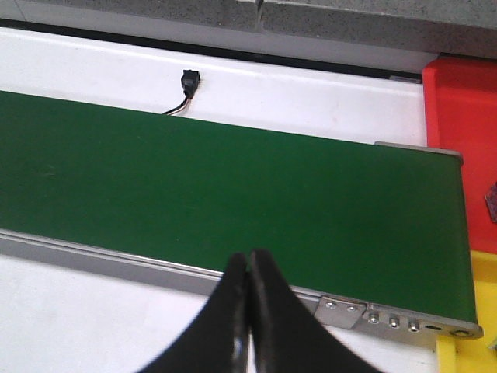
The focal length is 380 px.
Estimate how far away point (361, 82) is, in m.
0.501
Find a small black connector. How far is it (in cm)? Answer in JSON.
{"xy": [190, 79], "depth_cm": 49.5}
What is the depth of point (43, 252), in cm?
33.9
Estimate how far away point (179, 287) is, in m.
0.349
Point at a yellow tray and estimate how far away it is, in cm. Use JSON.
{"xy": [460, 355], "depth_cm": 31.9}
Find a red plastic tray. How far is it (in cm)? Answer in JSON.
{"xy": [460, 85], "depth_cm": 47.5}
